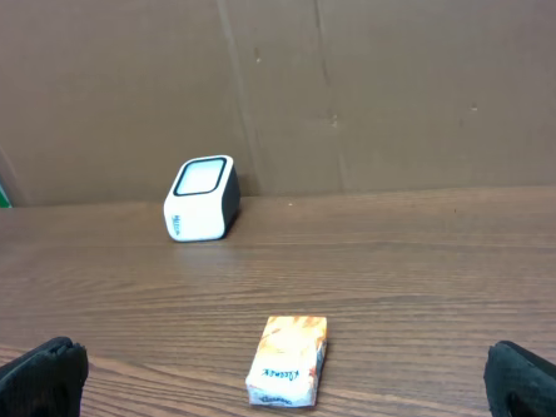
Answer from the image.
camera-to-point at (256, 87) distance: 63.0 centimetres
the point at (365, 383) depth estimate: 31.0 centimetres
Euclidean the point at (366, 251)–the point at (496, 212): 17.9 centimetres
proximity winner the point at (29, 238) vs the point at (72, 386): the point at (72, 386)
